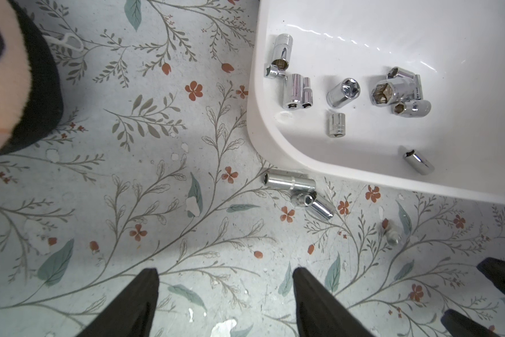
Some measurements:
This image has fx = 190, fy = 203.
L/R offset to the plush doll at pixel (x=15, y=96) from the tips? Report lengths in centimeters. left: 11 cm
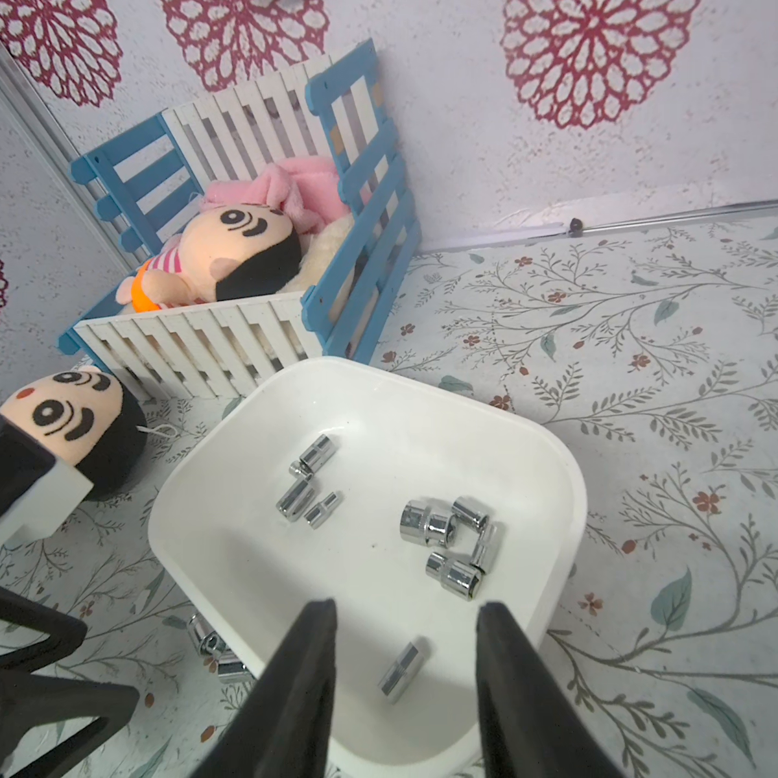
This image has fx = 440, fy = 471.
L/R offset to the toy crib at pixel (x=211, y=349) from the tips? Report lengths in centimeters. left: 19 cm
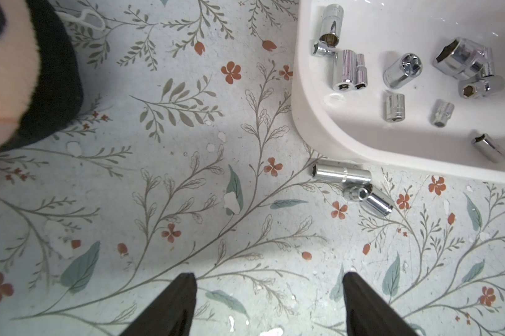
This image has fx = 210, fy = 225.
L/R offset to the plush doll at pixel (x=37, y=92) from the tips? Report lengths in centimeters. left: 11 cm
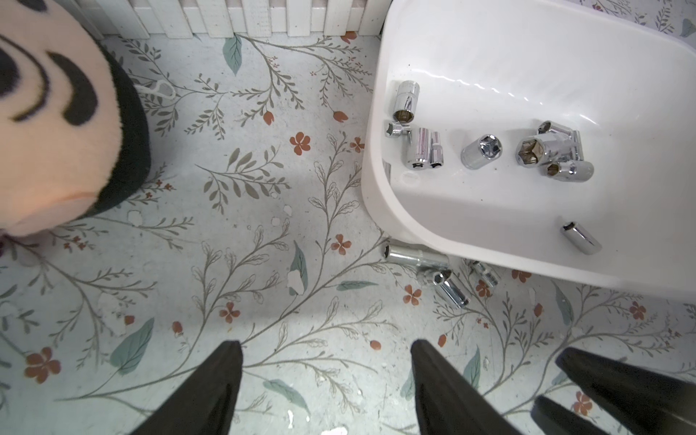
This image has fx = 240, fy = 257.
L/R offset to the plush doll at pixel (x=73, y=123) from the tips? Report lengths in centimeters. left: 11 cm
